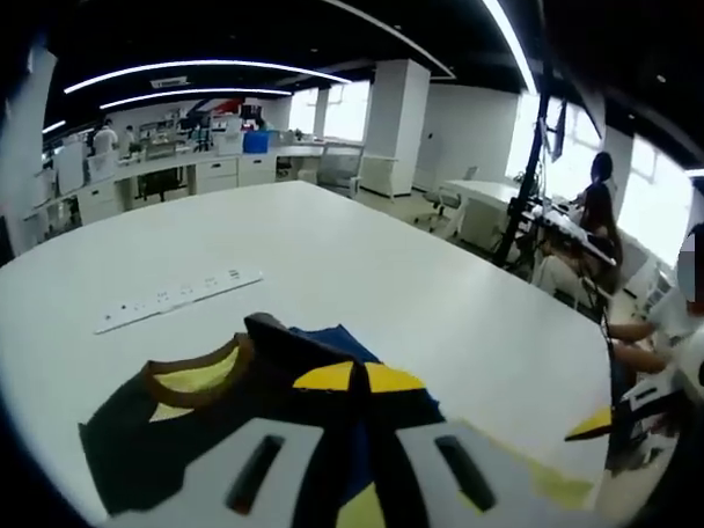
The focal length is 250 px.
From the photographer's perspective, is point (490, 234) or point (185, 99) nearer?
point (490, 234)

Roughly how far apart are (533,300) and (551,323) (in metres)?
0.072

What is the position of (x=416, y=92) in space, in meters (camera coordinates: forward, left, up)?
(3.419, -1.116, 3.018)

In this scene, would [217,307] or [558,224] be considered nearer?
[217,307]

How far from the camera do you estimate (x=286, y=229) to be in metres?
0.537

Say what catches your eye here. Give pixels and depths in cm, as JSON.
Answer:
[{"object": "white power strip", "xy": [177, 300], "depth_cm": 28.4}, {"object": "brown-edged collar", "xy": [195, 378], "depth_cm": 19.0}]

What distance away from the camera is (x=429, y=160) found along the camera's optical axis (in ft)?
14.515

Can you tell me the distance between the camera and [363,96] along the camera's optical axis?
455.7cm

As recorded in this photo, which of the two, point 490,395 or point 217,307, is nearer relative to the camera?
point 490,395

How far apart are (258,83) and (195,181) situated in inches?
210.52

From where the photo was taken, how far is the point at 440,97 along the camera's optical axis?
3.798 metres

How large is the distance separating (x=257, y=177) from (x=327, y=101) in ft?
15.096

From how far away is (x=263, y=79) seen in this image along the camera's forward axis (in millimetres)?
4831

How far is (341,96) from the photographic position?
495.5 cm

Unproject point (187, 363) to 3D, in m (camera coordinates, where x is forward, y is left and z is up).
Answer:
(0.203, 0.177, -0.106)

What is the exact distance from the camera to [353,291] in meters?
0.369

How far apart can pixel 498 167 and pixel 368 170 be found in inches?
92.92

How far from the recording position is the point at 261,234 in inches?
19.72
